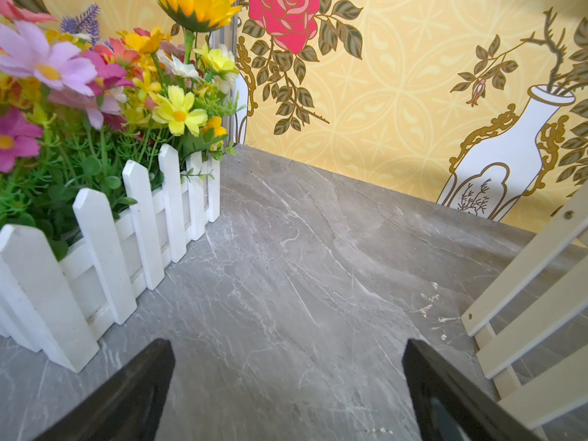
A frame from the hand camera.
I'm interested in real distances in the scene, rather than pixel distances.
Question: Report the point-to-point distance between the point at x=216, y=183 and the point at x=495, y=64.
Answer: 45.9cm.

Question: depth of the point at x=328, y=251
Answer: 32.1cm.

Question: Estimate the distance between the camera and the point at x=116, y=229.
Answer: 17.1cm.

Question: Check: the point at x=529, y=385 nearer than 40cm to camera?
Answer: Yes.

